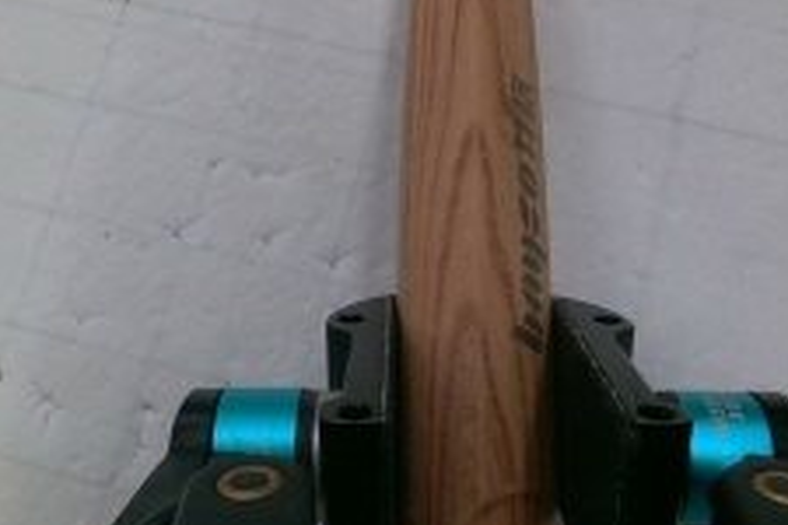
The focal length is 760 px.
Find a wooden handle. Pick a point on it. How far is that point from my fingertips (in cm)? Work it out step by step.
Where the fingertips would meet: at (464, 376), depth ≈ 11.4 cm
Wooden handle: at (474, 229), depth ≈ 8.3 cm
Forward = object depth - fingertip depth = 8.3 - 11.4 = -3.1 cm
Right of the fingertips ≈ -0.1 cm
Down from the fingertips ≈ -1.8 cm
Distance = √(forward² + right² + down²) = √((-3.1)² + (-0.1)² + (-1.8)²) = 3.6 cm
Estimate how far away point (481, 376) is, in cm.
8.0
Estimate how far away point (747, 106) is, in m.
0.121
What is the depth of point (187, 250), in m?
0.122
